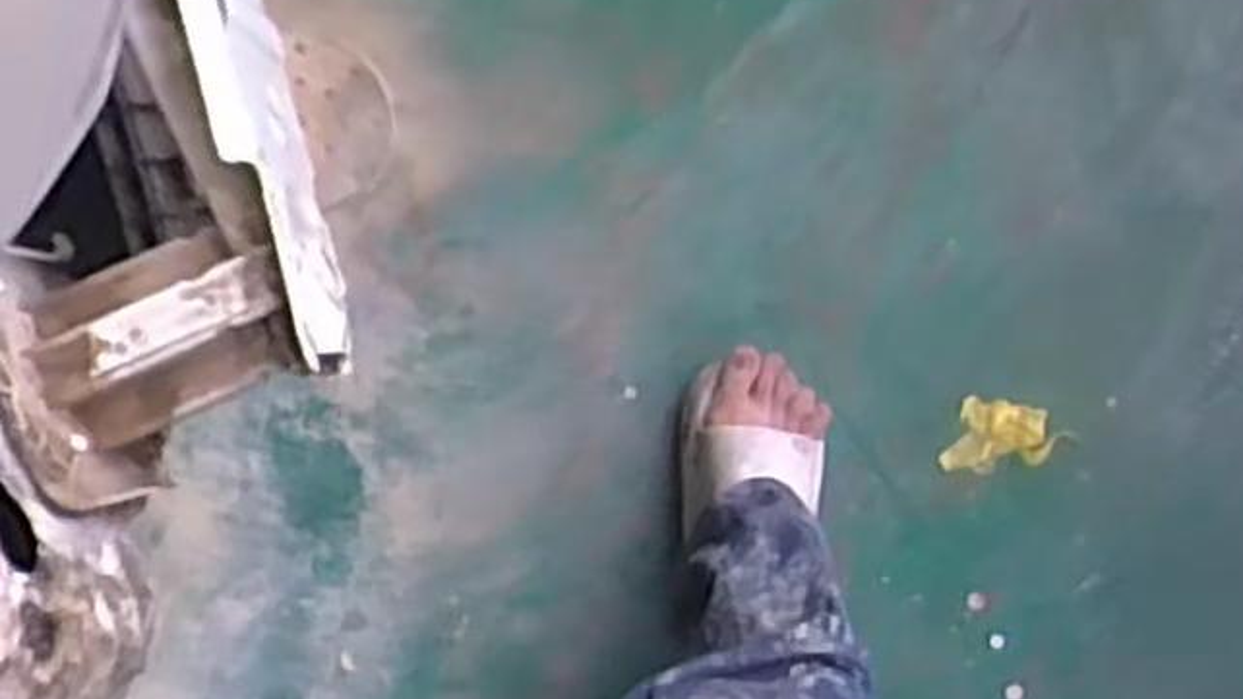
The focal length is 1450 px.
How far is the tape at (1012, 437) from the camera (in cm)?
126.2
